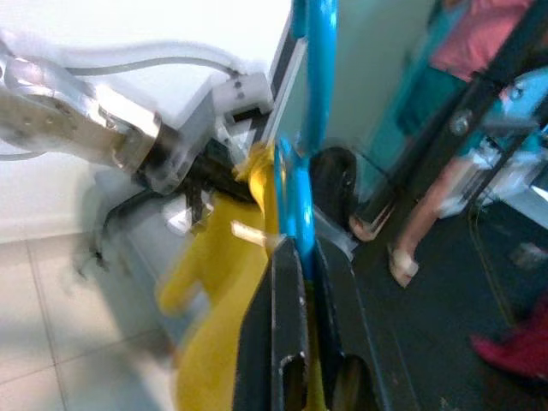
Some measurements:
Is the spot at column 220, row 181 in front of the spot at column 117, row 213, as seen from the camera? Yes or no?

yes

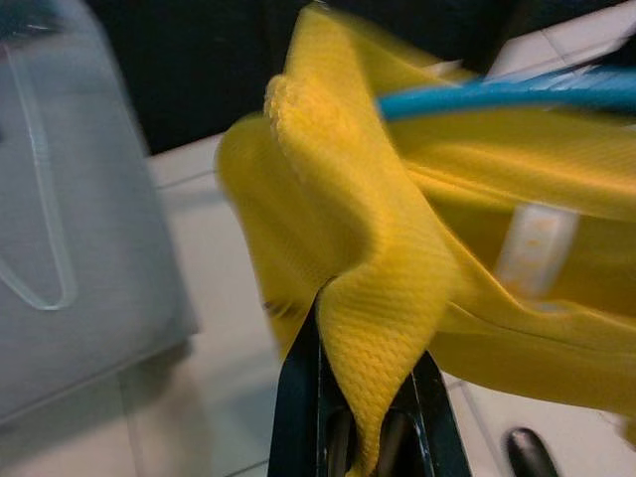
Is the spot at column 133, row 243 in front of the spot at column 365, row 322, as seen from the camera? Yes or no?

no

